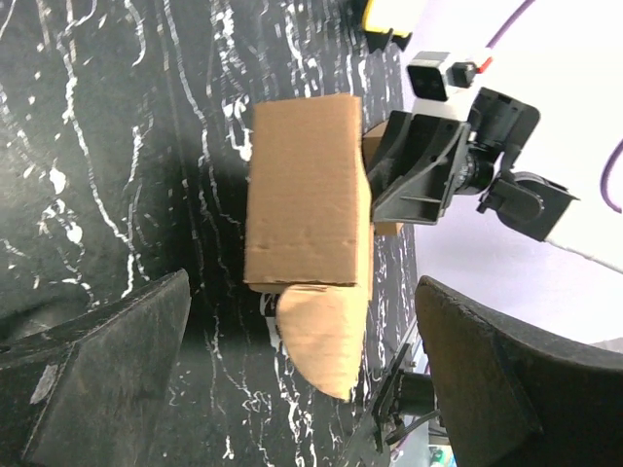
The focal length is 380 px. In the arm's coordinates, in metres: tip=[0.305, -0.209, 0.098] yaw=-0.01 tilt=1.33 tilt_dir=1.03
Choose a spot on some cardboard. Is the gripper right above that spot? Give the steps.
Cardboard: at (384, 231)
Where the gripper would land: (283, 284)
Gap right in the image: about 0.374 m
Gap up in the image: about 0.072 m
Image right, in the arm's axes = (cos(yaw), sin(yaw)) = (cos(-0.01), sin(-0.01)) = (1.000, -0.010)
Image up, in the arm's axes = (-sin(yaw), cos(yaw)) = (0.010, 1.000)
Move = gap right * image right + gap up * image up = 0.374 * (1.000, -0.010) + 0.072 * (0.010, 1.000) = (0.375, 0.068) m
Goal = tip + move = (0.305, -0.209) + (0.375, 0.068) = (0.680, -0.141) m
Distance to move = sqrt(0.375^2 + 0.068^2) = 0.381 m
Lined up (within 0.02 m)? 0.381 >= 0.02, so no
